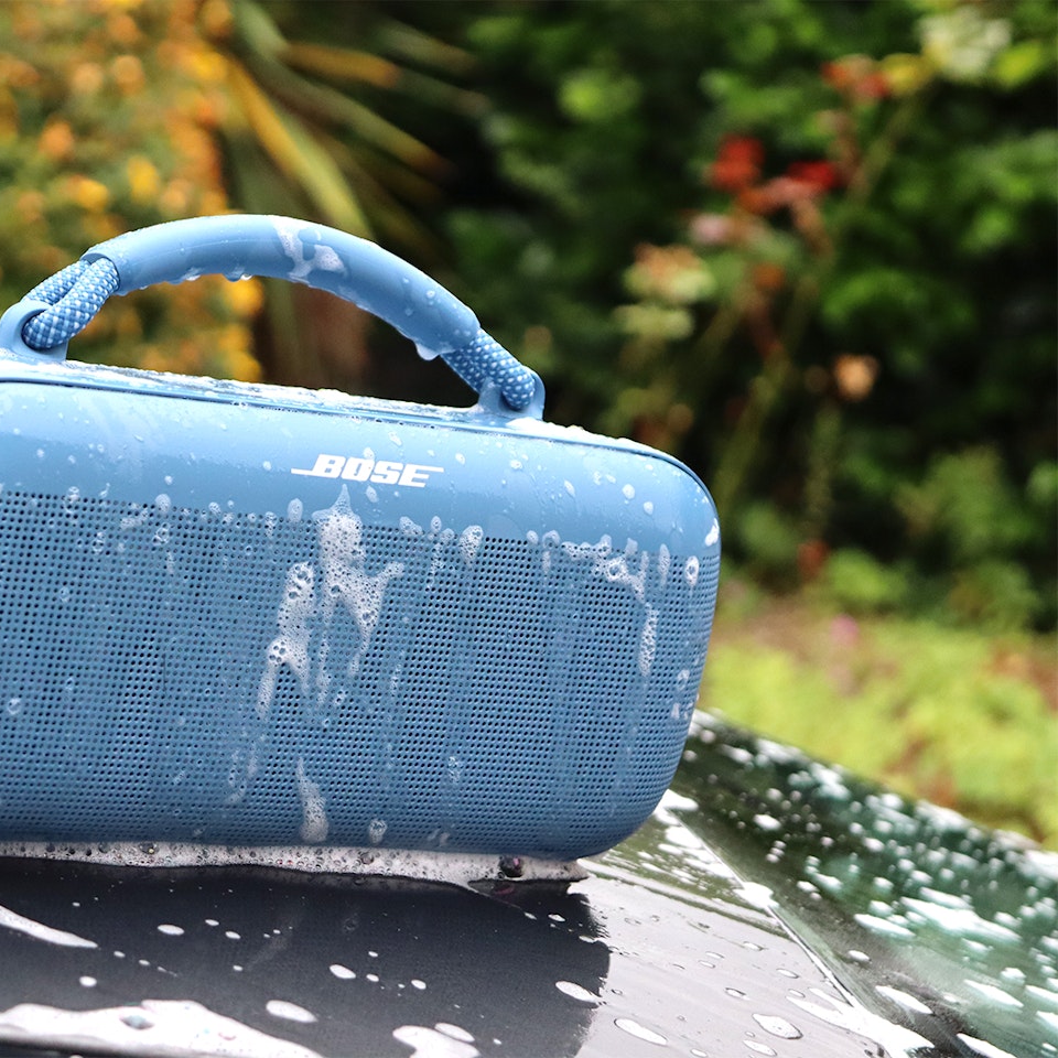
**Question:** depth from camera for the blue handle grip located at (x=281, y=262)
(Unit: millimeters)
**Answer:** 676 millimeters

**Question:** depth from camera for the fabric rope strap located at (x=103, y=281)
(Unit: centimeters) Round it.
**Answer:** 65 centimeters

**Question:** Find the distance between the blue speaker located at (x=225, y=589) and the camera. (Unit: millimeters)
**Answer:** 617 millimeters

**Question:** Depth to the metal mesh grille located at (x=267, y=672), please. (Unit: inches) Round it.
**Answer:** 25 inches

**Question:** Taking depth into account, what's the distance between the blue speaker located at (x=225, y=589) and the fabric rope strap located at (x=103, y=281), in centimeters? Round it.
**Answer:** 9 centimeters

